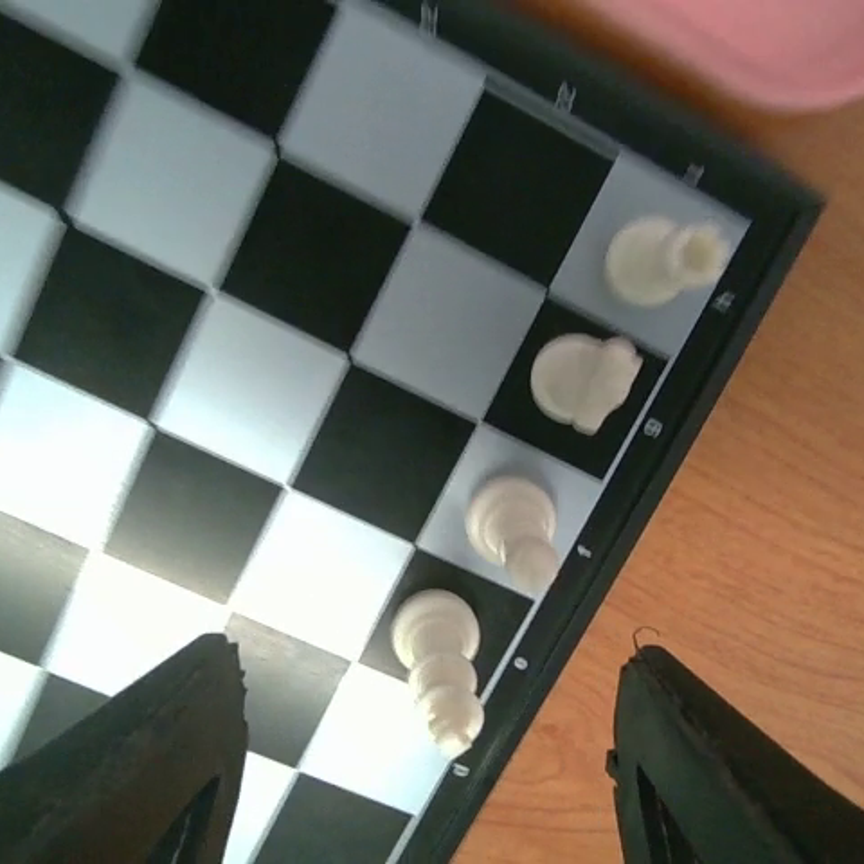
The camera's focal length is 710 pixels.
- grip width for the white chessman @ 657,260: 1.7 centimetres
- the board @ 218,274 → the pink tray @ 782,54 length: 13.6 centimetres
- the white chessman @ 657,260 distance to camera: 13.3 centimetres
